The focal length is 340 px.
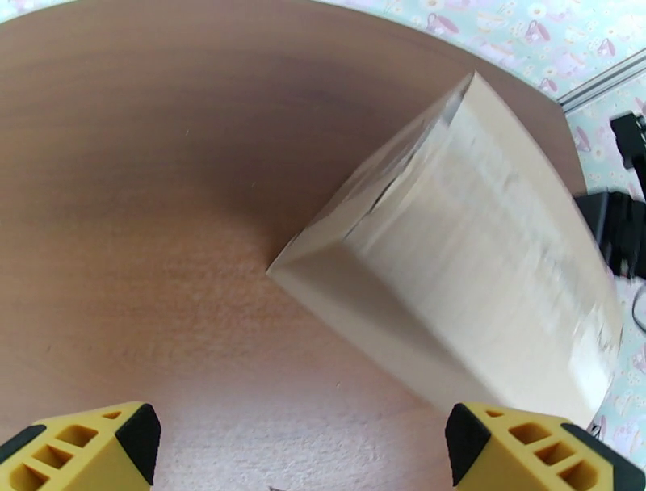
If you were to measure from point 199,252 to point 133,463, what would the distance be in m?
0.198

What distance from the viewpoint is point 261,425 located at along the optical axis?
0.247m

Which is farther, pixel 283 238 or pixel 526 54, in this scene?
pixel 526 54

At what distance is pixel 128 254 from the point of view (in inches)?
9.37

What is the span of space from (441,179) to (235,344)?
0.193 metres

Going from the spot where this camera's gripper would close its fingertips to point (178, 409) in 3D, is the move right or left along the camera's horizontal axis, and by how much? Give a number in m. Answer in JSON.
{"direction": "left", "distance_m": 0.101}

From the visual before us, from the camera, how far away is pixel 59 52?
234mm

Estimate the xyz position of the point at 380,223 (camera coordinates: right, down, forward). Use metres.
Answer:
(0.027, -0.011, 0.122)

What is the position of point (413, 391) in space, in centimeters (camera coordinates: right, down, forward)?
(10.1, 12.9, 29.0)

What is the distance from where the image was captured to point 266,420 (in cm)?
24.9

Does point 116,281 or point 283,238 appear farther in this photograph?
point 283,238

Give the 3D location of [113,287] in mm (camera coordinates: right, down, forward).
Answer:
(-148, 26, 230)

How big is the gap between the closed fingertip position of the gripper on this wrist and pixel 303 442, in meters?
0.198

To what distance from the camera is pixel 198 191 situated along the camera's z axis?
262 millimetres

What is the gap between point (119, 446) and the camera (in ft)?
0.213

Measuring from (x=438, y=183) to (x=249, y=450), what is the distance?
0.789 feet

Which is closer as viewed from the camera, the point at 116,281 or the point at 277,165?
the point at 116,281

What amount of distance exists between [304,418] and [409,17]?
541mm

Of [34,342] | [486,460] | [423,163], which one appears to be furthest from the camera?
[34,342]

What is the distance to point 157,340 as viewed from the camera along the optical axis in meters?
0.235

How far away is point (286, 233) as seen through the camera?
0.279 m

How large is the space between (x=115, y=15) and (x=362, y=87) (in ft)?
0.989

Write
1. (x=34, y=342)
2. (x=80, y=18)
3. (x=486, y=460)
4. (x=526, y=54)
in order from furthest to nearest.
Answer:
1. (x=526, y=54)
2. (x=80, y=18)
3. (x=34, y=342)
4. (x=486, y=460)

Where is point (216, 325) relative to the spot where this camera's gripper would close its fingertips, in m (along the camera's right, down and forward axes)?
(-0.071, 0.007, 0.160)

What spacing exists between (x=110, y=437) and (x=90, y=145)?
0.262m

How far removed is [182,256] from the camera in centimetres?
25.1

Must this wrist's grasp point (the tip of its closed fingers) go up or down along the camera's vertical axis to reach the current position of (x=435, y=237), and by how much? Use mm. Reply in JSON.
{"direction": "up", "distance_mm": 54}
